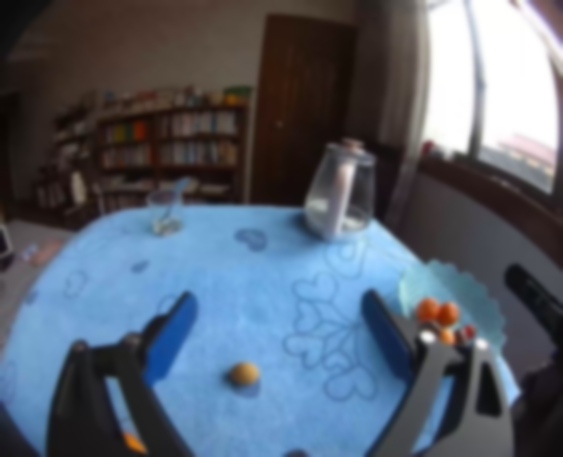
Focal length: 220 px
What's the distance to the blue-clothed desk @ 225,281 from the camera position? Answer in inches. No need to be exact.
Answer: around 12 inches
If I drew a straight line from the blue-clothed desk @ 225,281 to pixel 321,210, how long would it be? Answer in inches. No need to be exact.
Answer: around 11 inches
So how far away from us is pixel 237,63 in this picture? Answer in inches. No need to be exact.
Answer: around 57 inches
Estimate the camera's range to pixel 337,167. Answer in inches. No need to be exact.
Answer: around 15 inches
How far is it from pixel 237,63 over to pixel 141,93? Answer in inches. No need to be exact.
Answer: around 36 inches
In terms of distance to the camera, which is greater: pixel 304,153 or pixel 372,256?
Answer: pixel 304,153
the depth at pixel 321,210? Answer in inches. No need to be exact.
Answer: around 19 inches
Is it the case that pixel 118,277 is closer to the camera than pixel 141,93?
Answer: yes
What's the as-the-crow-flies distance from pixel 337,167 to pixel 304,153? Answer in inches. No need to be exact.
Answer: around 64 inches
